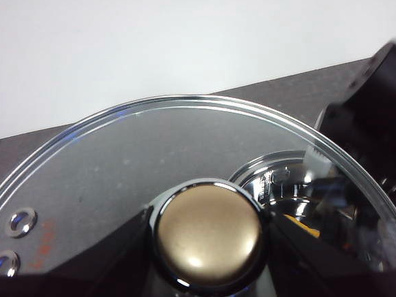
[request] Depth estimate for the spot at x=13, y=174, please. Measure in cm.
[reply] 17.8 cm
[request] Find which of the spot at x=340, y=168 and the spot at x=209, y=95 lies farther from the camera.
[reply] The spot at x=209, y=95
[request] Report the depth value at the spot at x=94, y=256. Measure in cm.
[reply] 8.9 cm
[request] The spot at x=249, y=18 and the spot at x=193, y=105: which is further from the camera?
[reply] The spot at x=249, y=18
[request] How far do you reckon the spot at x=340, y=168 is from the spot at x=209, y=95? Measure in cm.
[reply] 9.3 cm
[request] From this vantage point, how far off is the spot at x=344, y=123? Measure in cm.
[reply] 25.4 cm
